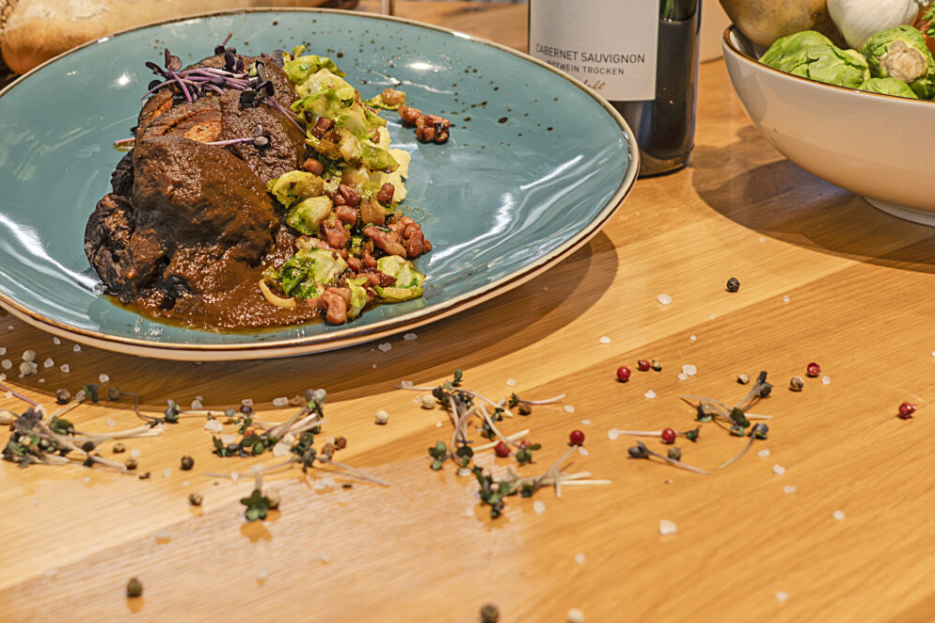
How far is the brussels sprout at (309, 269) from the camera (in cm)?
86.8
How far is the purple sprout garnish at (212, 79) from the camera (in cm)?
93.5
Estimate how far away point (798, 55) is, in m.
1.02
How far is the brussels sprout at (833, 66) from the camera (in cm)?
100.2
